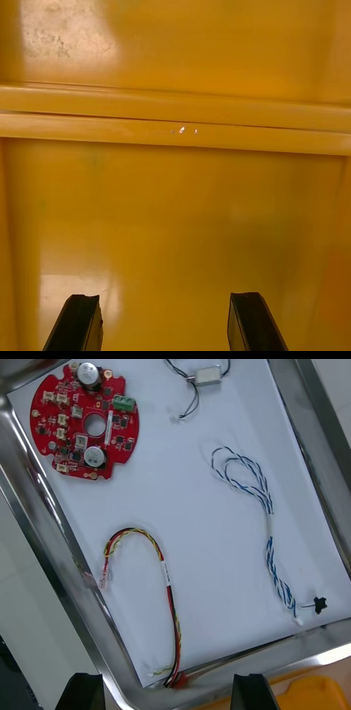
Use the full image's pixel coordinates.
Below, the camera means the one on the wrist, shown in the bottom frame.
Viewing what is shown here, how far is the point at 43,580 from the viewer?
0.278 meters

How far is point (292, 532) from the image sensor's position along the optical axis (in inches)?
9.78

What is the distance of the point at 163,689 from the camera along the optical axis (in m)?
0.270

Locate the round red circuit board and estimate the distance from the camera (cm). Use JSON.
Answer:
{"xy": [83, 419], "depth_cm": 24.2}

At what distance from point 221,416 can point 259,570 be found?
0.135 metres

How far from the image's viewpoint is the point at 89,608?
0.254 m

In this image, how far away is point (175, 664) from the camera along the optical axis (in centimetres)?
26.8

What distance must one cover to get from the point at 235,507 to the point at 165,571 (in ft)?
0.276

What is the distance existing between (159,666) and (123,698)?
0.141 ft

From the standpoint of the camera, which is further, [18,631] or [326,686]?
[18,631]

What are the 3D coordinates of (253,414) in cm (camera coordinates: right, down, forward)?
(6.4, -9.9, 23.9)

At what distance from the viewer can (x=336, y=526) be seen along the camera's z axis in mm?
242

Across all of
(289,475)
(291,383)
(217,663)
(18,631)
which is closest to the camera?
(291,383)

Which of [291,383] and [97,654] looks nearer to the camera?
[291,383]

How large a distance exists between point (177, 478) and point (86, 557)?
112mm

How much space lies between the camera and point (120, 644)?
10.58 inches

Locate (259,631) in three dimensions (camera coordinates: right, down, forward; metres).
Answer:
(0.076, 0.088, 0.261)

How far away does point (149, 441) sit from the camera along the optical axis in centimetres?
24.9
